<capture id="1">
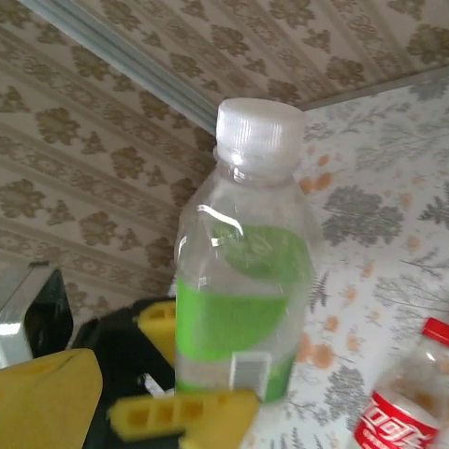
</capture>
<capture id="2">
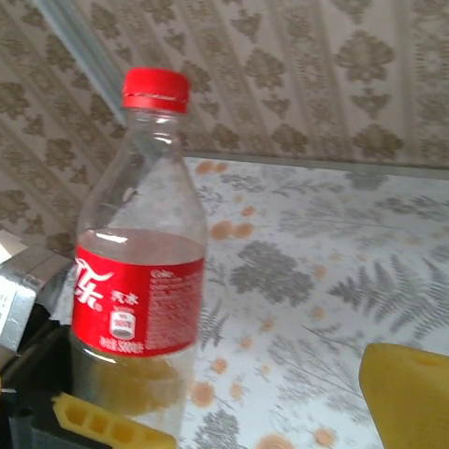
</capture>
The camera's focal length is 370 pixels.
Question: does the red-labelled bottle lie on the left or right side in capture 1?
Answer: right

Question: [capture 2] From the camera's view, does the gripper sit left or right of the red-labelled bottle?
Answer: right

